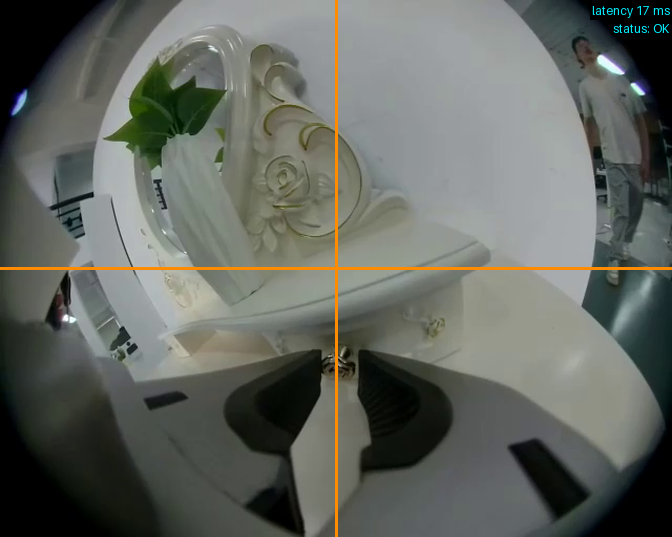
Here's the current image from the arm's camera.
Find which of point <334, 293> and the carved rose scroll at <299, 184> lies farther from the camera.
carved rose scroll at <299, 184>
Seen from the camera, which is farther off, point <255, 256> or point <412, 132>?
point <255, 256>
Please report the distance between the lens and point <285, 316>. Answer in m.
0.083
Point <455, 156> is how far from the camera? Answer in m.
0.134
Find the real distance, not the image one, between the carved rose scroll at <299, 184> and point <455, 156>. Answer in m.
0.184
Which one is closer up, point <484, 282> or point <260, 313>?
point <260, 313>
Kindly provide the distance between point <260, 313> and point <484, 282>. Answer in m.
0.259
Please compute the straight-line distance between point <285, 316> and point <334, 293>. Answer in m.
0.032
